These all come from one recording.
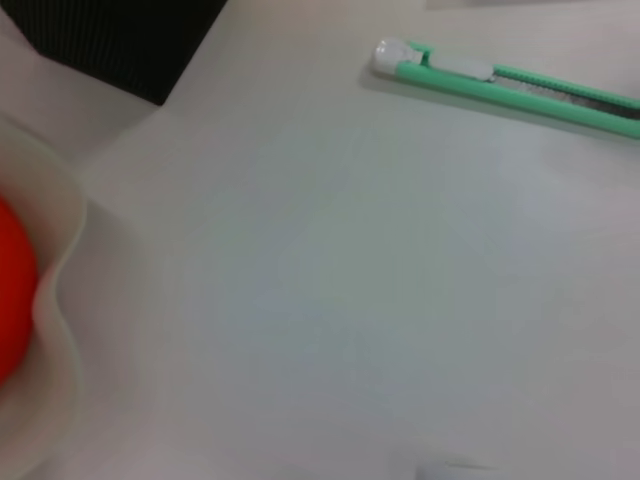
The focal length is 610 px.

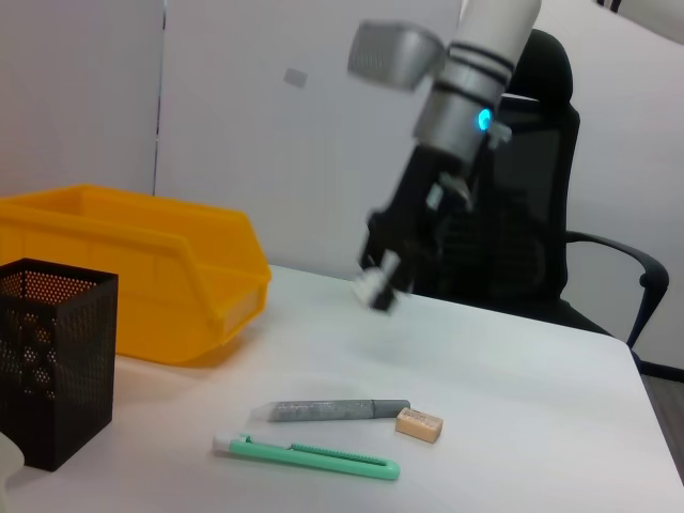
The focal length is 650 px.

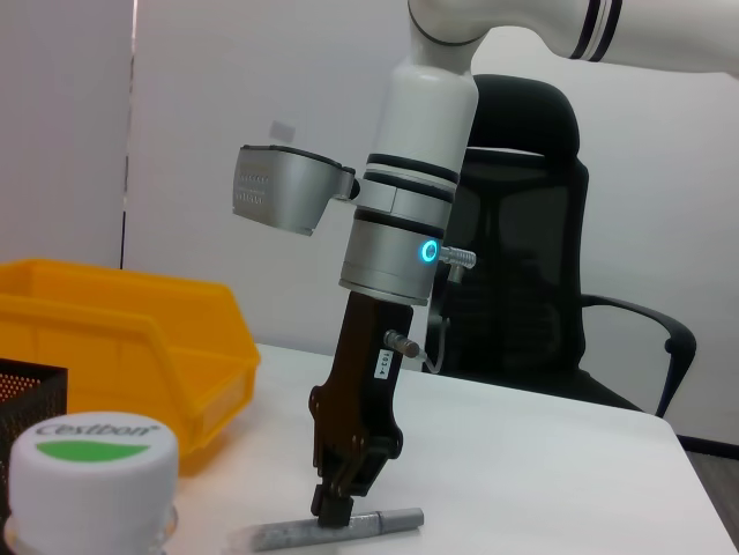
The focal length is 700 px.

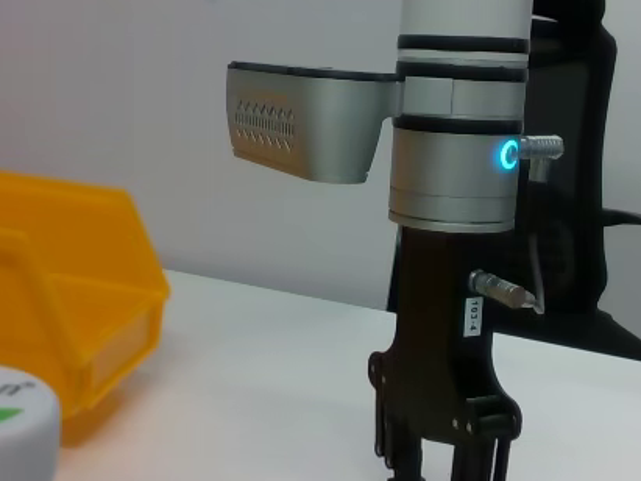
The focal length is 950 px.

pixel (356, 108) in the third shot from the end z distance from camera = 868 mm
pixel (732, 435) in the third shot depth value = 2426 mm
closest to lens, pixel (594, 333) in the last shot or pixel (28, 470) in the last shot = pixel (28, 470) in the last shot
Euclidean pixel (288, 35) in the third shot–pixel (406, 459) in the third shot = 508 mm
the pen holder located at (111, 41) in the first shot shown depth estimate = 243 mm
